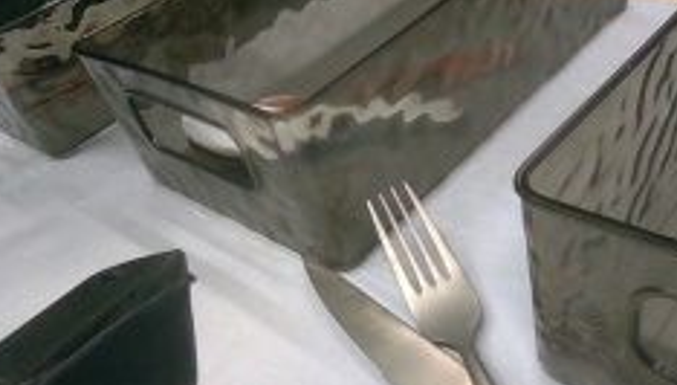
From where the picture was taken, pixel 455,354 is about 208 mm away.
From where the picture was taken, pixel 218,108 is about 234 mm away.
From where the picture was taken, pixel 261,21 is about 375 mm away.
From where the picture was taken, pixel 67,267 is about 309 mm away.
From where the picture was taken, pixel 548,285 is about 159 mm away.
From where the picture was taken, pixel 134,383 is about 75 mm away.
